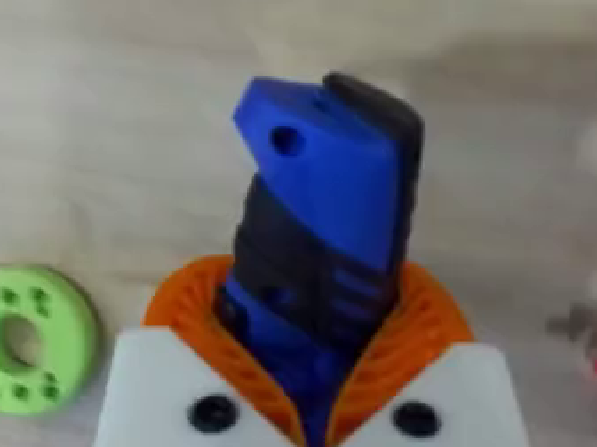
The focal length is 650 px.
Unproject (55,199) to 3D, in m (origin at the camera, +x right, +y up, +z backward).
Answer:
(-0.146, 0.014, -0.393)

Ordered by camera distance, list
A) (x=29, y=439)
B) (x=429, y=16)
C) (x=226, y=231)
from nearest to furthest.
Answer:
(x=429, y=16)
(x=226, y=231)
(x=29, y=439)

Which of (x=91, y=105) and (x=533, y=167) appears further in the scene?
(x=91, y=105)

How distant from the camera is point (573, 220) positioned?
0.358 m

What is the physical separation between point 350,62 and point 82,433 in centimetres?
28.0

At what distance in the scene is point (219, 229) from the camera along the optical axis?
382 millimetres

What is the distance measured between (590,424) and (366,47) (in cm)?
25.0

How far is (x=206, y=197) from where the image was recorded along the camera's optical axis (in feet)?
1.251

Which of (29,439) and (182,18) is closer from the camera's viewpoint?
(182,18)

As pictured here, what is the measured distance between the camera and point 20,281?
0.379m

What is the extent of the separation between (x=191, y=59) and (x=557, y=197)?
8.61 inches

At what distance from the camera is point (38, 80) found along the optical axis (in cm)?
38.6

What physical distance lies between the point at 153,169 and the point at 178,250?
5.0 cm

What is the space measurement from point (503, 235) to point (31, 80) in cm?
28.7

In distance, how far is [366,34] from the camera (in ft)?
1.180

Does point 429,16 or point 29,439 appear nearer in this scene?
point 429,16

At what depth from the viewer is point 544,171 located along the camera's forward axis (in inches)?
14.05

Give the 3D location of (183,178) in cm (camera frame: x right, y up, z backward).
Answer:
(-6.7, 2.6, -38.2)

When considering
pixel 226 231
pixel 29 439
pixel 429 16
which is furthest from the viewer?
pixel 29 439

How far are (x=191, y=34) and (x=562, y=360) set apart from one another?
0.281 m

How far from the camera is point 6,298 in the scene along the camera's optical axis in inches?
15.11

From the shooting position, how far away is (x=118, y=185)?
38.7cm

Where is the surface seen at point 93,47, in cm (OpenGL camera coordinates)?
(-11.8, 10.2, -37.9)
